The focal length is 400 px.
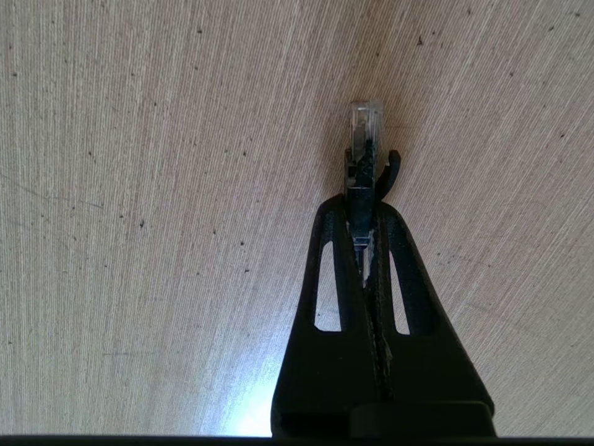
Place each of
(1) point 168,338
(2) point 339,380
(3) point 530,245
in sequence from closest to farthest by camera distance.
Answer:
1. (2) point 339,380
2. (3) point 530,245
3. (1) point 168,338

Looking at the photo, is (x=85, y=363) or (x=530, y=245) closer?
(x=530, y=245)

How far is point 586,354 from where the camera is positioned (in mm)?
159

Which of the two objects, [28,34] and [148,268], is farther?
[148,268]

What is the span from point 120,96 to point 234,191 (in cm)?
4.0

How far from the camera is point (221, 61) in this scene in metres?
0.11

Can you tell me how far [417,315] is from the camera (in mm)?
92

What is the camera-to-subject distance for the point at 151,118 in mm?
117

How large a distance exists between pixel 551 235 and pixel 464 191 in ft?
0.12

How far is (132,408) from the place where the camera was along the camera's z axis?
7.21 inches

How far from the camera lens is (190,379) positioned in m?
0.17

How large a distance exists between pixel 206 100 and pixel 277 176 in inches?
1.18

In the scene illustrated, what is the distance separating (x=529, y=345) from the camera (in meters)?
0.16

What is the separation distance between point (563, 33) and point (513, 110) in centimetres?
2.2

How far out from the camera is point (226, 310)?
0.15 m

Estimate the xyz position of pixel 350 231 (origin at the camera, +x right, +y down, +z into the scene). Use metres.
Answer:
(0.016, 0.003, 0.121)

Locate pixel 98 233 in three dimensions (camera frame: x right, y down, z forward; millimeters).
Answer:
(-66, 3, 138)

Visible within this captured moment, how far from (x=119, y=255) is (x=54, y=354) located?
6.2cm

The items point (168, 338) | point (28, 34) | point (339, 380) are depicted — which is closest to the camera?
point (339, 380)

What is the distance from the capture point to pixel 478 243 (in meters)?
0.13

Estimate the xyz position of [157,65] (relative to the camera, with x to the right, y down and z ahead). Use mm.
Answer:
(-37, -41, 109)

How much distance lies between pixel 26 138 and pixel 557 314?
0.624ft
